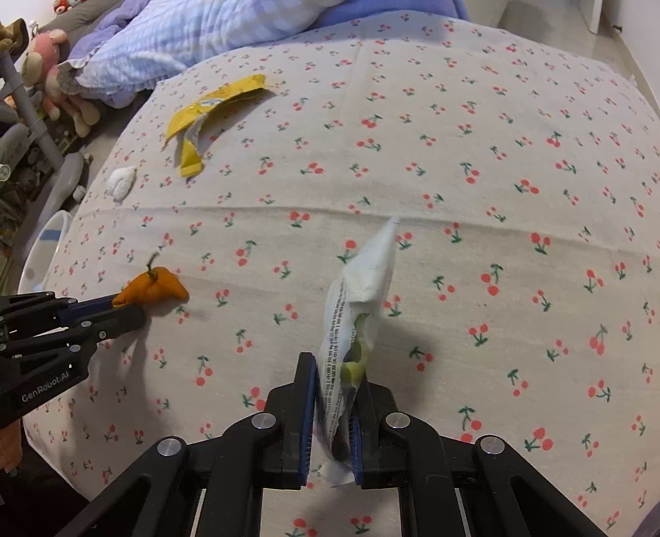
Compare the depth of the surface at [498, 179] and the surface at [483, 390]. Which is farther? surface at [498, 179]
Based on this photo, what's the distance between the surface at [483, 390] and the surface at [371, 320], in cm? 9.8
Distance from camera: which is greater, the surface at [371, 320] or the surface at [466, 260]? surface at [466, 260]
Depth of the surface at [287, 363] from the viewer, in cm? 15.9
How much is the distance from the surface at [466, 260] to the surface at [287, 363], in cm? 11.4
